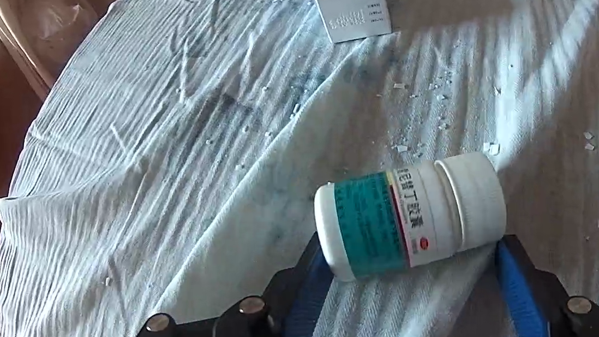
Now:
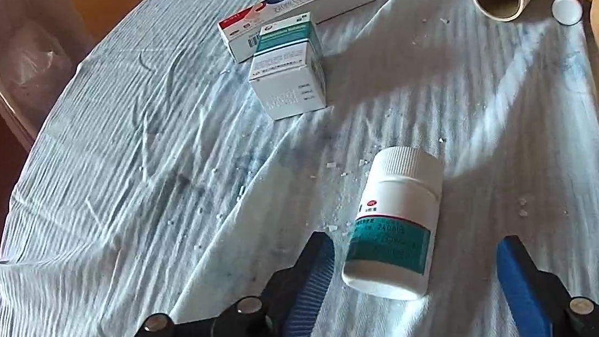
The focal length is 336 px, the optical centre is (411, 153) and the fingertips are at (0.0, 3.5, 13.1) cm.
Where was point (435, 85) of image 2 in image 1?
[502, 24]
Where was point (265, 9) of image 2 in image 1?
out of view
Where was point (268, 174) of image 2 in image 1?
[329, 92]
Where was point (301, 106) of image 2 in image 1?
[366, 30]
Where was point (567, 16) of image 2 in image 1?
out of view
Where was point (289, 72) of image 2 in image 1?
out of view
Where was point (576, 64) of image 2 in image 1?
out of view
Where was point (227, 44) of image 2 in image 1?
out of view
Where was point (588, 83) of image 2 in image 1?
out of view
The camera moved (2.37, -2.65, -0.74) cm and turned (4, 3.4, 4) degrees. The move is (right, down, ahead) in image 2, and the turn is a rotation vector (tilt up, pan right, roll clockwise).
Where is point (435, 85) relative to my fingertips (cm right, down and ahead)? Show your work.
Match in image 1: (502, 24)
Lens distortion: too large to triangulate
Depth by eye ~ 20.4 cm
Right of the camera = (x - centre x) * depth / focal length = (435 - 411) * 20.4 / 336 = 1.5 cm
Down from the camera = (y - centre y) * depth / focal length = (85 - 153) * 20.4 / 336 = -4.1 cm
Offset = (right, down, depth) - fingertips = (1.5, -4.1, 20.4) - (0.0, 3.5, 13.1) = (1.5, -7.6, 7.3) cm
Between the fingers? no
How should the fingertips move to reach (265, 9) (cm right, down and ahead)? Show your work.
Match in image 1: out of view, so can't triangulate
Depth by eye ~ 22.7 cm
Right of the camera ~ -11.4 cm
Down from the camera ~ -11.3 cm
Offset = (right, down, depth) - fingertips = (-11.4, -11.3, 22.7) - (0.0, 3.5, 13.1) = (-11.4, -14.8, 9.6) cm
Between the fingers? no
